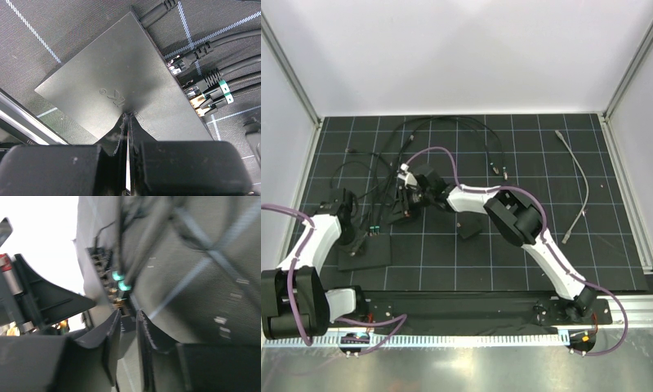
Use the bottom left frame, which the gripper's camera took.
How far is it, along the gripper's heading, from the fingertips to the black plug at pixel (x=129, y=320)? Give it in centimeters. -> 1.4 cm
